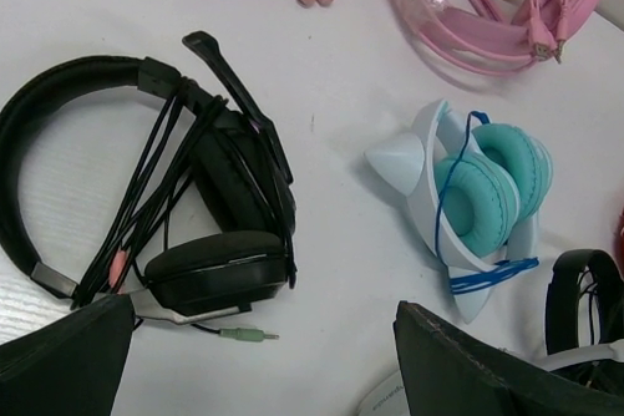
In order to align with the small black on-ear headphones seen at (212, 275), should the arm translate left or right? Left
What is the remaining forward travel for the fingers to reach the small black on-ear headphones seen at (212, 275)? 0.082 m
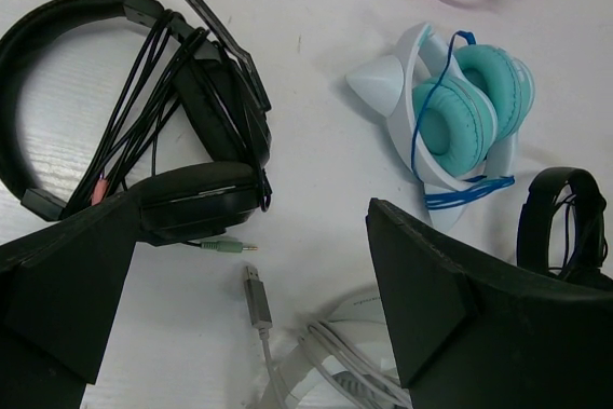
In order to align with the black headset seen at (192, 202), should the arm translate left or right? Left
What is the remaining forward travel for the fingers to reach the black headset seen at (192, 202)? 0.059 m
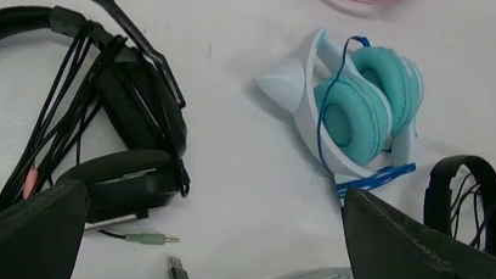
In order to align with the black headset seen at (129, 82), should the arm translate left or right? Left
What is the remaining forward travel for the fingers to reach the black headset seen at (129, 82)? 0.165 m
